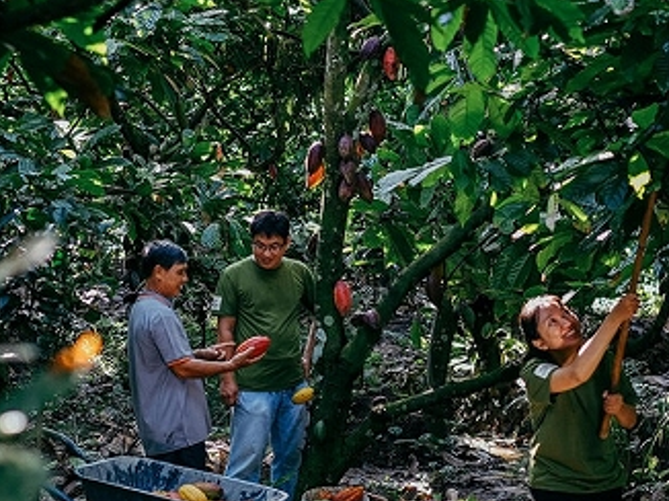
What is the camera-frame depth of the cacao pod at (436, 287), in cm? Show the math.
Edges: (436, 265), (436, 306)
Real size across the line of sight: about 21.3 cm
Size in pixels = 306 - 265 = 41 px
Focal length: about 1240 px
Depth = focal length * real size / size in pixels = 1240 * 21.3 / 41 = 644.2 cm
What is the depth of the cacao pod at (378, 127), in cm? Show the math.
Edges: (377, 109), (377, 145)
Real size across the line of sight: about 17.0 cm
Size in pixels = 145 - 109 = 36 px
Depth = focal length * real size / size in pixels = 1240 * 17.0 / 36 = 585.6 cm
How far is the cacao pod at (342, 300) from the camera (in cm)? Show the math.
Edges: (342, 279), (344, 317)
Real size across the line of sight: about 18.4 cm
Size in pixels = sqrt((344 - 342)^2 + (317 - 279)^2) = 38 px
Depth = focal length * real size / size in pixels = 1240 * 18.4 / 38 = 600.4 cm
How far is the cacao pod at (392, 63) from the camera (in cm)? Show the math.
Edges: (390, 45), (390, 80)
Real size across the line of sight: about 15.1 cm
Size in pixels = 80 - 45 = 35 px
Depth = focal length * real size / size in pixels = 1240 * 15.1 / 35 = 535.0 cm
